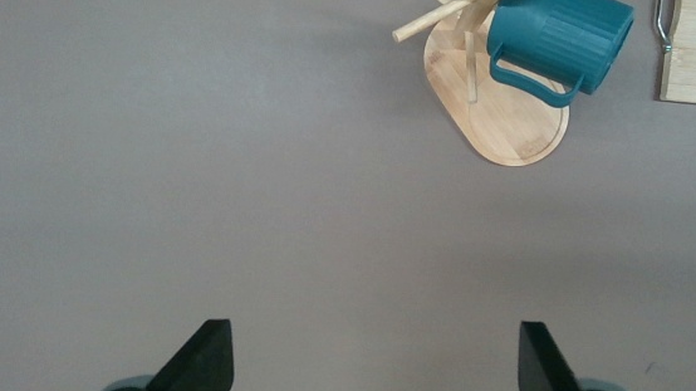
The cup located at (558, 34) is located 29.6 centimetres from the end effector's fingertips.
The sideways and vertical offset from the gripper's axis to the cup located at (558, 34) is 12.7 centimetres to the right and 14.5 centimetres up.
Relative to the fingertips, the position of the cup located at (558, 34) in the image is higher.
